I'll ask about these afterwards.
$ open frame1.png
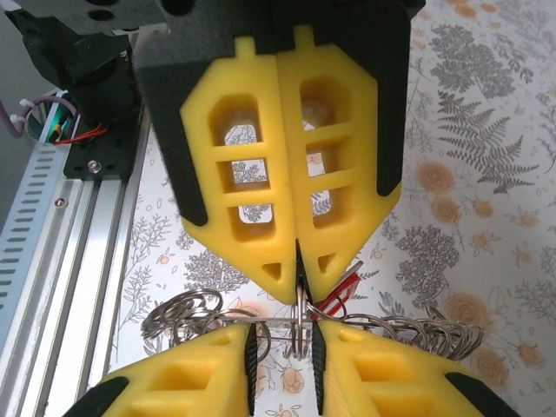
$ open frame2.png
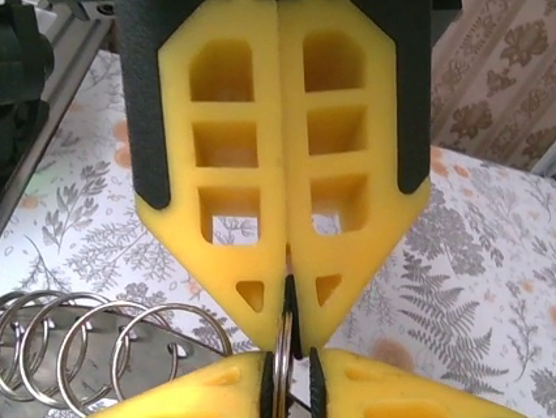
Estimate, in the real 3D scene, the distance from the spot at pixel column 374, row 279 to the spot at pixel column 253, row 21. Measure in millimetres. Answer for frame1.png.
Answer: 285 mm
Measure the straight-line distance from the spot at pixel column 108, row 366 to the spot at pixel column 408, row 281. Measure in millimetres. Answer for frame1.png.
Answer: 271 mm
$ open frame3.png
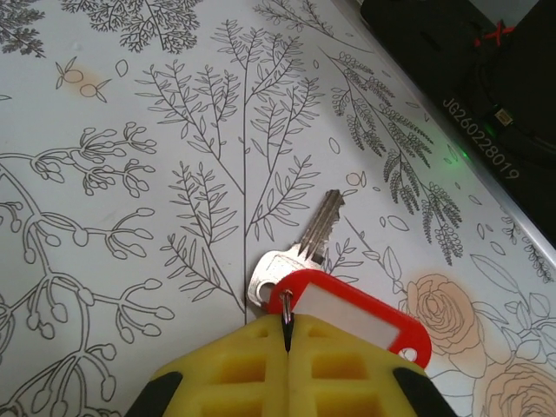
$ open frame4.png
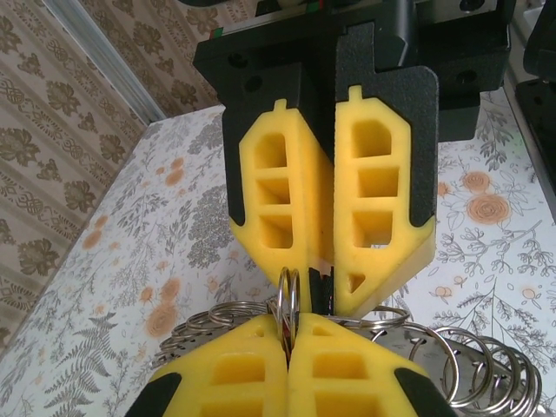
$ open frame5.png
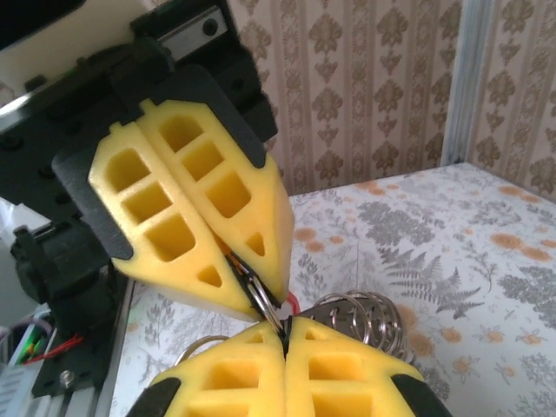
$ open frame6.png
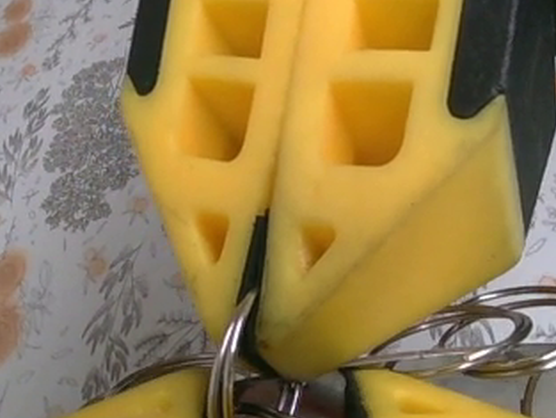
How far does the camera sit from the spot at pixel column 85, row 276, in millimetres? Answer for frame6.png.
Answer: 435 mm
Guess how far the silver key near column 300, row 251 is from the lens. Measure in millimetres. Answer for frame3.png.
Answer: 112 mm
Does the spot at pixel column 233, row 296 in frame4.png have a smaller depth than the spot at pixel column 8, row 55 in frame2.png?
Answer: no
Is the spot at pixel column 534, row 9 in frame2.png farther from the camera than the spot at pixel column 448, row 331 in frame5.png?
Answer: yes
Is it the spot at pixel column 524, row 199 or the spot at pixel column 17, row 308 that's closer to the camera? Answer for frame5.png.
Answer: the spot at pixel column 17, row 308
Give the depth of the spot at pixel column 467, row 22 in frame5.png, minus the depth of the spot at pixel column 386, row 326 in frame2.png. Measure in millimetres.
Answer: 237 mm
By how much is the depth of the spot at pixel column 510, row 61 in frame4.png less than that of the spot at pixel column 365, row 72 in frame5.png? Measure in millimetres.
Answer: 236 mm
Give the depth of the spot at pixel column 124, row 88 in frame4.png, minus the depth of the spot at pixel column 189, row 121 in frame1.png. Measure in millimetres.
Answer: 723 mm
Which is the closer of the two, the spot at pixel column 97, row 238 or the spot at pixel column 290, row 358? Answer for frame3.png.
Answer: the spot at pixel column 290, row 358
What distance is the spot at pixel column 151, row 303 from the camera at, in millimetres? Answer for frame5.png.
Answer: 456 mm
